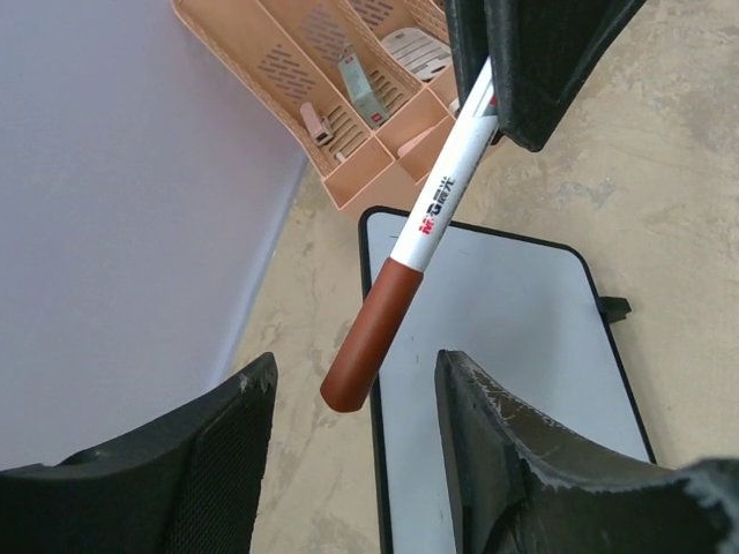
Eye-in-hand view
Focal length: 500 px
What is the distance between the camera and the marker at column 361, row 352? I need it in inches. It's about 5.0 inches away.
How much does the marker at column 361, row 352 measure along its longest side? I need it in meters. close to 0.089 meters
